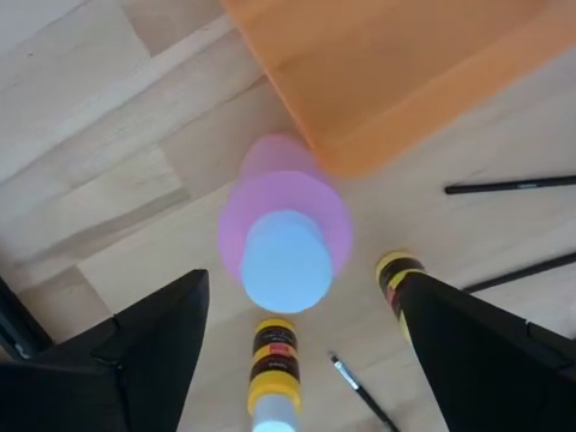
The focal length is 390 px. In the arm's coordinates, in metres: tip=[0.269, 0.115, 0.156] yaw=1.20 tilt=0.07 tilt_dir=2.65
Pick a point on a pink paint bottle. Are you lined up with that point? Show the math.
Pink paint bottle: at (282, 228)
Going straight down, the gripper lands at: (303, 279)
Gap right in the picture ~ -0.006 m
Gap up in the picture ~ 0.015 m
Picture right, in the arm's axes = (cos(yaw), sin(yaw)) = (cos(1.20), sin(1.20)) = (0.362, 0.932)
Picture up, in the arm's axes = (-sin(yaw), cos(yaw)) = (-0.932, 0.362)
Move = gap right * picture right + gap up * picture up = -0.006 * (0.362, 0.932) + 0.015 * (-0.932, 0.362) = (-0.016, 0.000) m
Target = tip + move = (0.269, 0.115) + (-0.016, 0.000) = (0.253, 0.115) m
Length of the move = sqrt((-0.016)**2 + 0.000**2) = 0.016 m
Lined up (within 0.02 m)? 0.016 < 0.02, so yes
